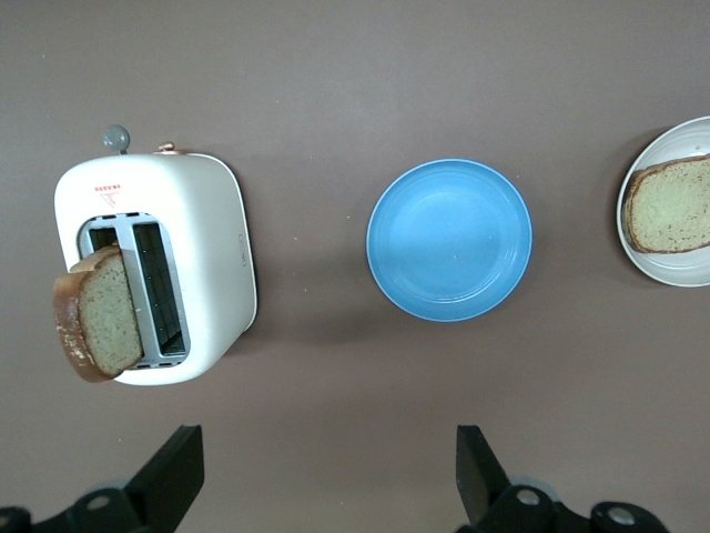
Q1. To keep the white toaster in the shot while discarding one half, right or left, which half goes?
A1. right

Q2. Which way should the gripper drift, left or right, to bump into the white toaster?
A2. left

